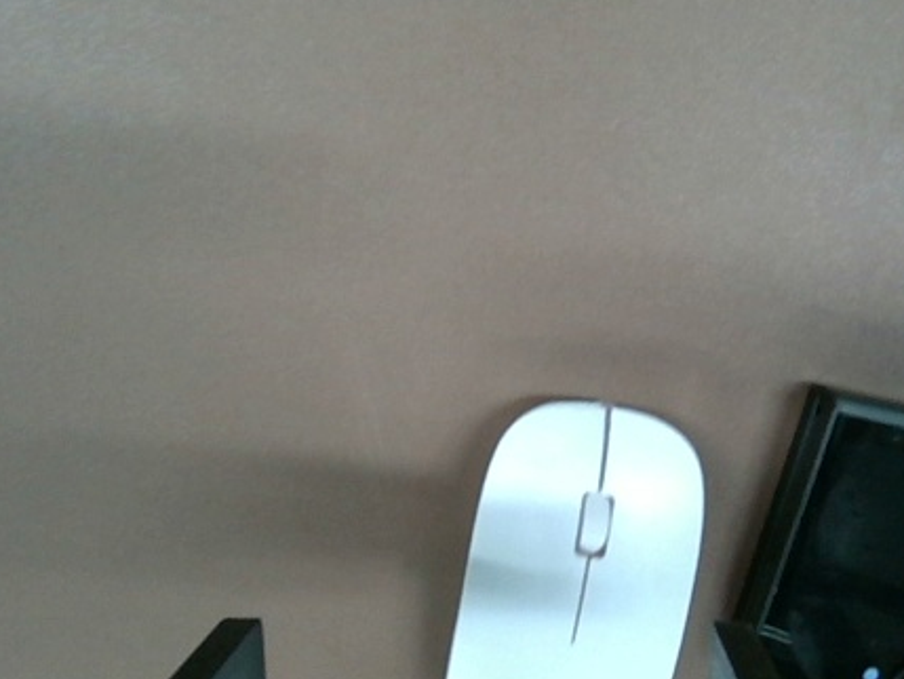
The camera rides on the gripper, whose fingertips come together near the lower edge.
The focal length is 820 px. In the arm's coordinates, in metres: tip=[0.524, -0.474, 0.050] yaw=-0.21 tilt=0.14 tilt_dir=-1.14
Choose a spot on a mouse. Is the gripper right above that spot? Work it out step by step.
Mouse: pixel (574, 589)
Where the gripper would land: (482, 596)
Offset right in the picture ≈ 0.022 m
Offset up in the picture ≈ 0.002 m
Picture right, in the arm's axes = (cos(yaw), sin(yaw)) = (cos(-0.21), sin(-0.21)) = (0.978, -0.208)
Picture up, in the arm's axes = (-sin(yaw), cos(yaw)) = (0.208, 0.978)
Move = offset right × picture right + offset up × picture up = 0.022 × (0.978, -0.208) + 0.002 × (0.208, 0.978) = (0.022, -0.003) m
Target = tip + move = (0.524, -0.474) + (0.022, -0.003) = (0.546, -0.477) m
Length of the move = √(0.022² + (-0.003)²) = 0.022 m
Lined up (within 0.02 m)? 0.022 ≥ 0.02, so no
